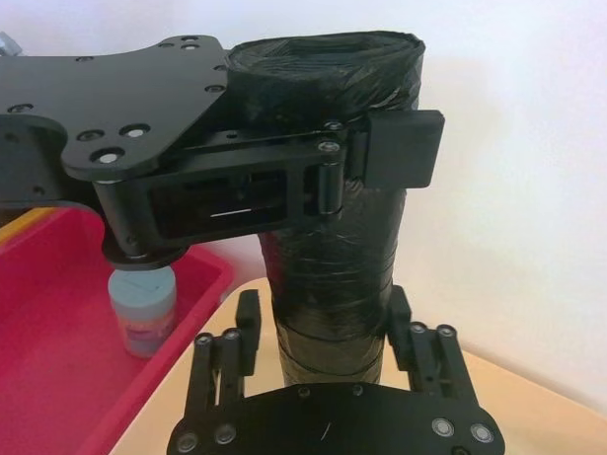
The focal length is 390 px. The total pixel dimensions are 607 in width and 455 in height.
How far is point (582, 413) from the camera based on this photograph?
11.03 inches

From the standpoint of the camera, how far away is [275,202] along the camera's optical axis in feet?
0.308

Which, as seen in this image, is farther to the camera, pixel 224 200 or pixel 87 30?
pixel 87 30

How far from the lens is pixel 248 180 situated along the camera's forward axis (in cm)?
9.1

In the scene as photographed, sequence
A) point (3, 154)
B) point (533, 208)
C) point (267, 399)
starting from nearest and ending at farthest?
point (3, 154) → point (267, 399) → point (533, 208)

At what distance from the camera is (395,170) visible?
99mm

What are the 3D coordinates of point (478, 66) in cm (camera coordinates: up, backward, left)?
(8.6, -20.6, -9.4)

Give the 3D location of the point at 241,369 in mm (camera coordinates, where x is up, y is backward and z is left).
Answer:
(-51, -139, 22)

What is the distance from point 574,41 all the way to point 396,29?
0.284ft

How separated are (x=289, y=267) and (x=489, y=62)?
6.42 inches

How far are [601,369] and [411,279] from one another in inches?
6.09

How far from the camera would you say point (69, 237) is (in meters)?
0.378

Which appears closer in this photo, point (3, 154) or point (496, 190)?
point (3, 154)

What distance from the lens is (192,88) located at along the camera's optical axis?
3.72 inches

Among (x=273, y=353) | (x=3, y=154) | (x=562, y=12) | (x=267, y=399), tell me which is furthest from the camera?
(x=273, y=353)

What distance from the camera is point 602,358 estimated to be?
280 millimetres

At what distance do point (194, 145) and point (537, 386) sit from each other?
0.320 meters

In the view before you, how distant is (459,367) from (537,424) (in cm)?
24.3

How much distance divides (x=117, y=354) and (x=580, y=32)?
390 mm

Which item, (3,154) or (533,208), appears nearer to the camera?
(3,154)

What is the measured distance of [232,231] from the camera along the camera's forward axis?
85 mm

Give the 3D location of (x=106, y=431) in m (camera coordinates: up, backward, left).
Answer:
(-0.126, -0.237, 0.122)

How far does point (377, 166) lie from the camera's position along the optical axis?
0.098 m
